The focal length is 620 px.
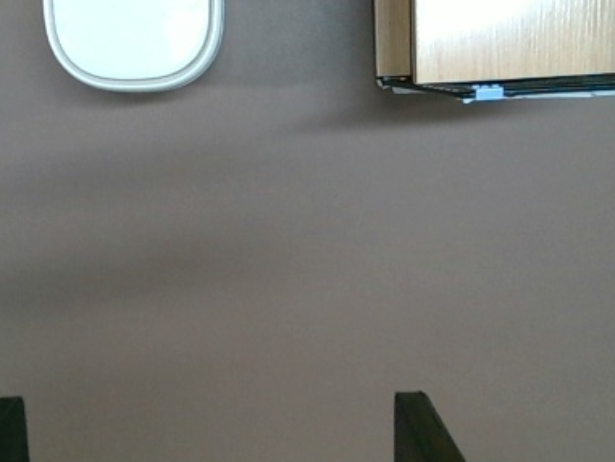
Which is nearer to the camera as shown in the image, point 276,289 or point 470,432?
point 276,289

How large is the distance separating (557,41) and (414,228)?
0.818 ft

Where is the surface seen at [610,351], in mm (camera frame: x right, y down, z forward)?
(317, 124, 691)

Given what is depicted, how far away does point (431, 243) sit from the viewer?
64.5cm

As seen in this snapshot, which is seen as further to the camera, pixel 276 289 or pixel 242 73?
pixel 276 289

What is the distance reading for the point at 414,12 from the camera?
0.428 m

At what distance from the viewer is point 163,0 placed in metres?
0.436

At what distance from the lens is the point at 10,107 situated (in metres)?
0.576

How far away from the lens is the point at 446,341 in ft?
2.214

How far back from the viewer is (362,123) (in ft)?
1.991

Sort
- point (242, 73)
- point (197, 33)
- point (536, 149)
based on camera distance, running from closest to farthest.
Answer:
point (197, 33)
point (242, 73)
point (536, 149)

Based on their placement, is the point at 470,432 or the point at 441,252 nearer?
the point at 441,252

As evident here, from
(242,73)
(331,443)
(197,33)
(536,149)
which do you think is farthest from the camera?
(331,443)

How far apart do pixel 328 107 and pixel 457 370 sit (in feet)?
1.018

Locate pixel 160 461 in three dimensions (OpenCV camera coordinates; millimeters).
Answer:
(-161, 249, 688)

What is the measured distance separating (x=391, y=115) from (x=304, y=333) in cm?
24.0

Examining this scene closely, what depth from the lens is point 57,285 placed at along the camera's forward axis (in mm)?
627

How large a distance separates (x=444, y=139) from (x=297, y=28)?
0.591 feet

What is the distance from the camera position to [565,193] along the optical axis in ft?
2.105

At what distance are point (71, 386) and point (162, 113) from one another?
307mm

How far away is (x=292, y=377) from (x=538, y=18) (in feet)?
1.388

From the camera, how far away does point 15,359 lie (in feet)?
2.114

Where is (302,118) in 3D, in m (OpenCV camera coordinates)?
(-0.005, -0.110, 0.601)
